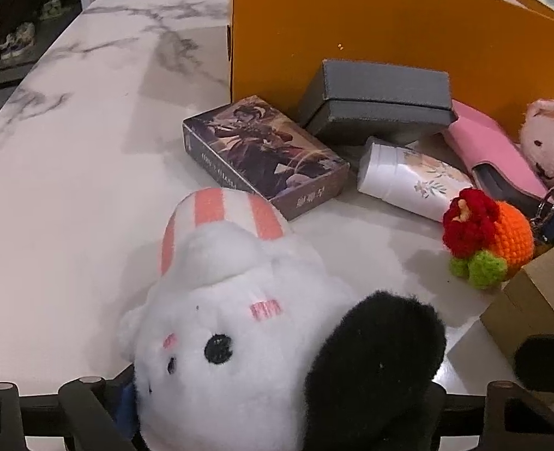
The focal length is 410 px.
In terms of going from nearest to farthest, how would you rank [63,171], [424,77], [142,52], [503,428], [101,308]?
1. [503,428]
2. [101,308]
3. [424,77]
4. [63,171]
5. [142,52]

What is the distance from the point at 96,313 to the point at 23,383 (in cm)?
4.7

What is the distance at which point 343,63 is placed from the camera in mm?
196

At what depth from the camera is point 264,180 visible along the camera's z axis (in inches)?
7.80

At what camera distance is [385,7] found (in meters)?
0.215

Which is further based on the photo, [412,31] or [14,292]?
[412,31]

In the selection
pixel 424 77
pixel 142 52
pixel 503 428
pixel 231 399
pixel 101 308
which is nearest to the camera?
pixel 503 428

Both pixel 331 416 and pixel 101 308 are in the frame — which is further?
pixel 101 308

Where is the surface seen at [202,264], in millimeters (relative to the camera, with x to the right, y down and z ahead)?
(-20, 11, 110)

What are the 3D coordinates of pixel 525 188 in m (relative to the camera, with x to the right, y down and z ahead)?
(0.151, -0.026, 0.214)

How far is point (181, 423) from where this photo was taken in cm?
9.1

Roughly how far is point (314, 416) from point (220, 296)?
3.8 centimetres

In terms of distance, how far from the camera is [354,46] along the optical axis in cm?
23.2

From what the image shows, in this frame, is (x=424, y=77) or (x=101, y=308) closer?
(x=101, y=308)

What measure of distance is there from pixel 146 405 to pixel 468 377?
5.33 inches

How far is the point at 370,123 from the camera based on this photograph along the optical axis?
8.08 inches

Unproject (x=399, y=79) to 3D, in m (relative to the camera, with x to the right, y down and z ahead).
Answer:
(0.065, -0.078, 0.201)

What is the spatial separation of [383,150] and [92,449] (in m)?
0.198

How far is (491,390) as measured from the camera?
84 mm

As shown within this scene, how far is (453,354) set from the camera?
16.5 cm

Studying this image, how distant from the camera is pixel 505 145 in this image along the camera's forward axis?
0.245m

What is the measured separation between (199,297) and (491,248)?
13.9 cm

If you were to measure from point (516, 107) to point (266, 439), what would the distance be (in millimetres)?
313
